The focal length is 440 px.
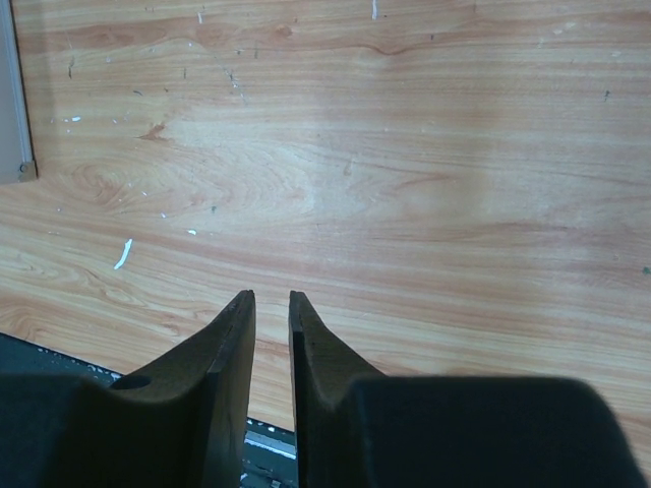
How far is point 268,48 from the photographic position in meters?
0.244

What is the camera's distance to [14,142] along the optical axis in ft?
1.053

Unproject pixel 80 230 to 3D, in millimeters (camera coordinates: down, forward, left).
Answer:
(-11, 334, 196)

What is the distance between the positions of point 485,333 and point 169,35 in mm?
256

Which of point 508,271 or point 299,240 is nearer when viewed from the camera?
point 508,271

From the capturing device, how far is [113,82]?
28.6 cm

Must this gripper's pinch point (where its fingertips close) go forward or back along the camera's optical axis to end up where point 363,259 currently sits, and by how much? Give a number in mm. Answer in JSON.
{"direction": "forward", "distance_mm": 109}

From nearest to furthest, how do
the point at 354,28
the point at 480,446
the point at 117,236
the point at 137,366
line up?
the point at 480,446 < the point at 354,28 < the point at 117,236 < the point at 137,366

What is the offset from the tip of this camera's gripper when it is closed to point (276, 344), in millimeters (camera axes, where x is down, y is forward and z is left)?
(49, 147, 15)

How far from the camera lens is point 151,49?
10.61 inches

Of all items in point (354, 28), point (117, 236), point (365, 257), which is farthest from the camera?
point (117, 236)

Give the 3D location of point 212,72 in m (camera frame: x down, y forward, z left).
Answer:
(-0.104, 0.259, 0.069)

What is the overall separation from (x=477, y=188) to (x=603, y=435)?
8.09 inches

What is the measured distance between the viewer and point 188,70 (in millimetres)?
264

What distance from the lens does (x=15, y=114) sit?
31.9cm

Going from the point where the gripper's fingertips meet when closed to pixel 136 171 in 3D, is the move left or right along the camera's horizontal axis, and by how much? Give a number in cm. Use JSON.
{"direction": "left", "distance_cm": 11.5}

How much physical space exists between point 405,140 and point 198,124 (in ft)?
0.427

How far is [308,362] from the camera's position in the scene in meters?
0.083

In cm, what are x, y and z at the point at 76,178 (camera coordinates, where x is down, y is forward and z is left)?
(-5.1, 32.2, 19.3)

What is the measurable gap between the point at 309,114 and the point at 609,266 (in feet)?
0.550

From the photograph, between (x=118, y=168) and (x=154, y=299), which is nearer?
(x=118, y=168)

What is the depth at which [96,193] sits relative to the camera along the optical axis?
31.8cm

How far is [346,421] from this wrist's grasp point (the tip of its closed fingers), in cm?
11.6

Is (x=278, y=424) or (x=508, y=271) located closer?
(x=508, y=271)

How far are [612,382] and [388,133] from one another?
0.168 metres

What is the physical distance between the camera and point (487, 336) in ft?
0.799

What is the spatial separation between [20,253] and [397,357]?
1.110 ft
